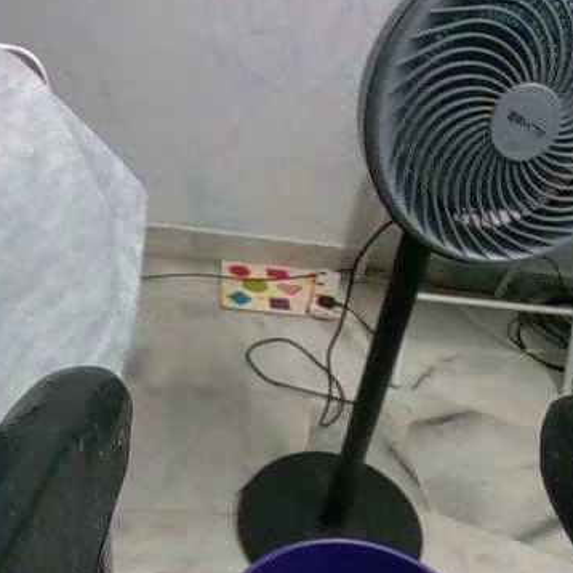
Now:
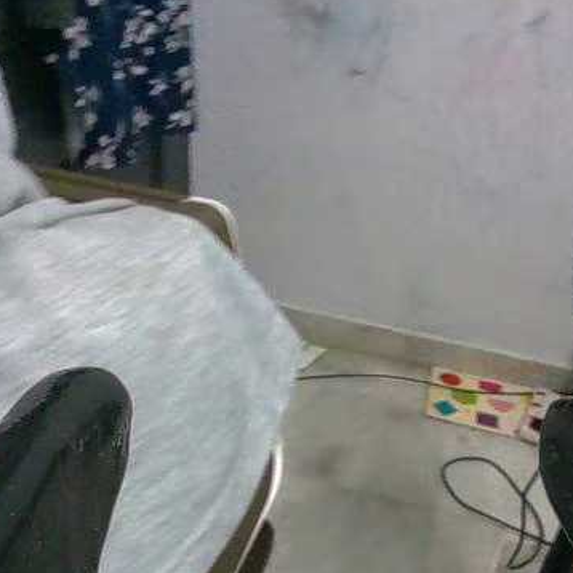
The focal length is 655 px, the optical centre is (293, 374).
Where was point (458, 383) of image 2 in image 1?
[247, 273]
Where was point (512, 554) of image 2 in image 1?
[321, 416]
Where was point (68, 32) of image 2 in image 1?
out of view
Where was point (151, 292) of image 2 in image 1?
[7, 117]
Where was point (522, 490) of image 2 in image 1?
[321, 360]
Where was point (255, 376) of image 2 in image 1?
[110, 216]
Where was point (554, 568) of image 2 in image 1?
[363, 410]
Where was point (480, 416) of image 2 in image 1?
[273, 301]
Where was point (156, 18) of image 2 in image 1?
out of view
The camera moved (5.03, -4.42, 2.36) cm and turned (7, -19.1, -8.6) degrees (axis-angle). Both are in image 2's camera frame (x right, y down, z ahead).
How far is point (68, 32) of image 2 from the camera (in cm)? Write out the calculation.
Same point in image 1: out of view, so can't triangulate
Estimated depth ≈ 81.3 cm
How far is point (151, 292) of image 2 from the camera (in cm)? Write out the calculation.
Same point in image 1: (7, 117)
Lens distortion: small
Without the rotation = (7, 117) rotated by (-7, 19.1, 8.6) degrees = (278, 201)
Shift in x = 278 − 151 = 127 px
Pixels from centre = 278 − 293 = -15 px
Depth = (focal length × move right − pixels from centre × move ahead) ÷ shift = (655 × 5.03 − (-15) × 2.36) ÷ 127 = (3294.65 − (-35.4)) ÷ 127 = 3330.05 ÷ 127 = 26.2 cm
